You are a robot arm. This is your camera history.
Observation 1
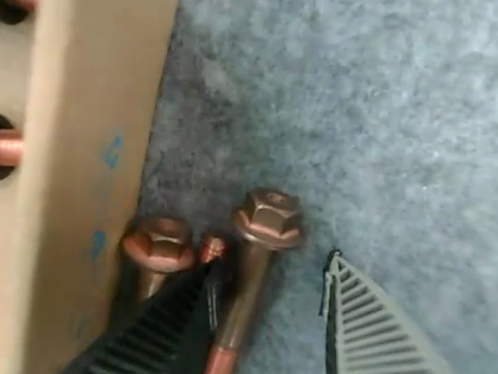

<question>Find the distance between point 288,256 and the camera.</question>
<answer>It's roughly 12.5 cm from the lens.</answer>
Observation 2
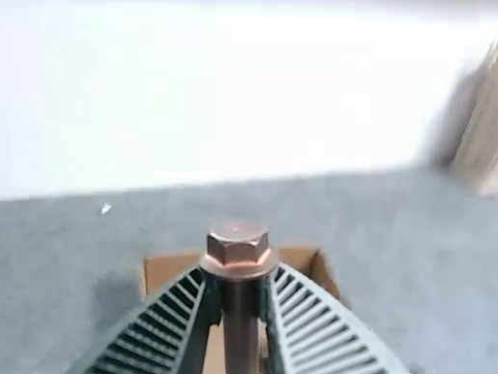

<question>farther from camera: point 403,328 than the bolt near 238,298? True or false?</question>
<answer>true</answer>
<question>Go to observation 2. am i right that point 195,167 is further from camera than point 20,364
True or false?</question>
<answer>true</answer>
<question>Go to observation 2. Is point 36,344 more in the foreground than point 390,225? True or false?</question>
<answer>true</answer>
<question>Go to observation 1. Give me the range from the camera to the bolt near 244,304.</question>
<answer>I'd say 12.1 cm.</answer>
